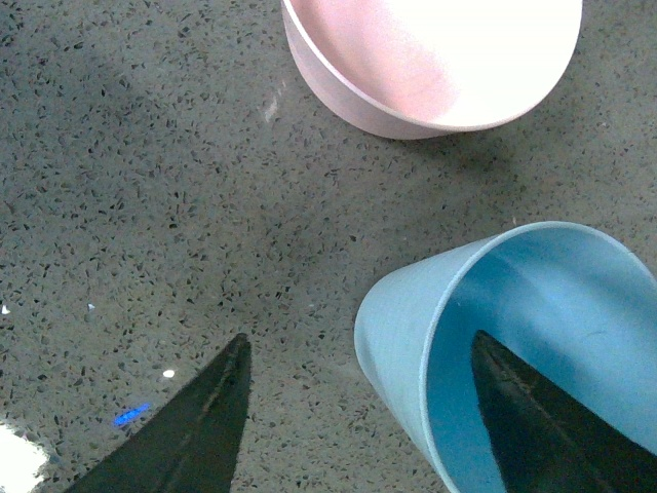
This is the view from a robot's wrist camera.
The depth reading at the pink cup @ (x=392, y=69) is 7.3 in.
